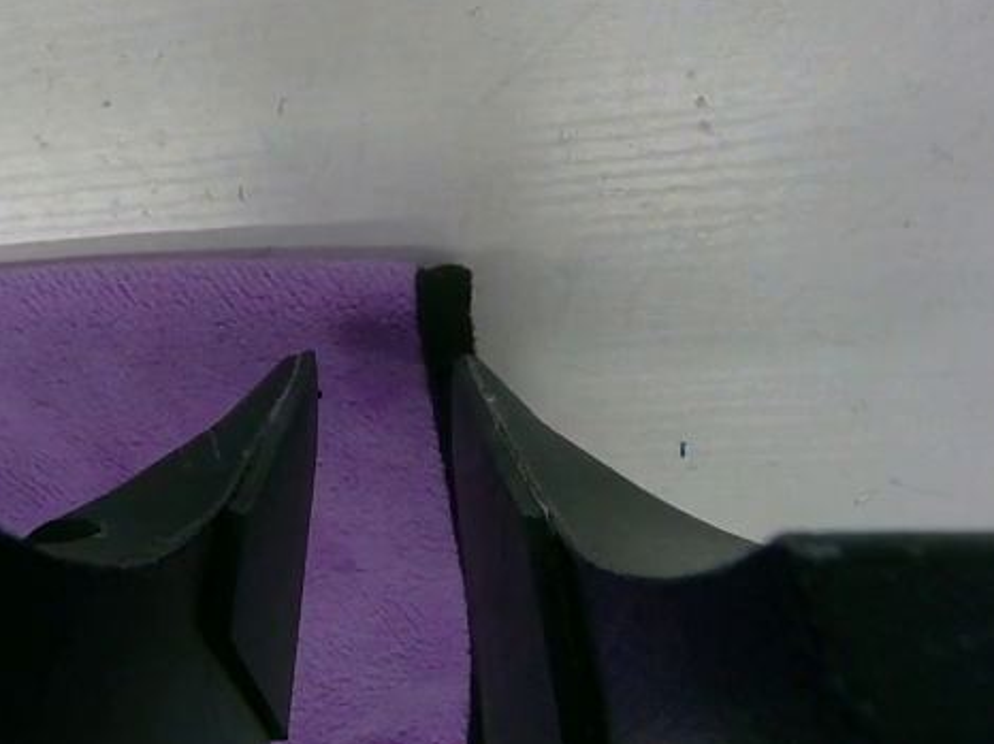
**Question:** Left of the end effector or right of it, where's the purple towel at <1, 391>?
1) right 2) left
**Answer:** 2

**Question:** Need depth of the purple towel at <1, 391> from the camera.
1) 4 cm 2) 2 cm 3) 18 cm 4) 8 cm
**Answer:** 3

